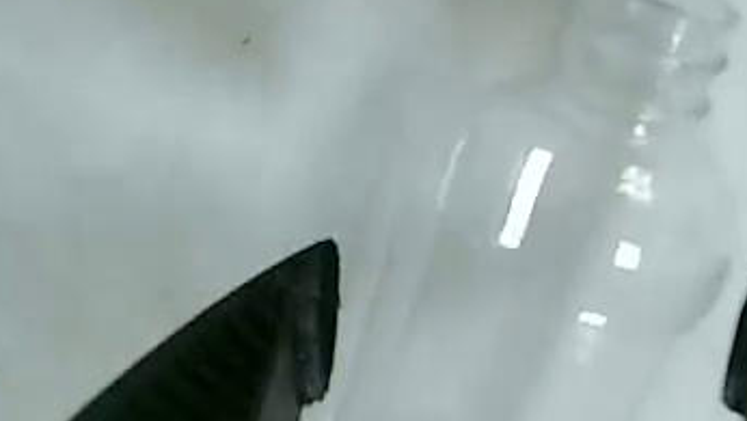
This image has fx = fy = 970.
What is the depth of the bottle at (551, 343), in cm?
16.3
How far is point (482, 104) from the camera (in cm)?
14.6
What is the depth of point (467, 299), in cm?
15.9
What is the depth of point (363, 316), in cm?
16.2
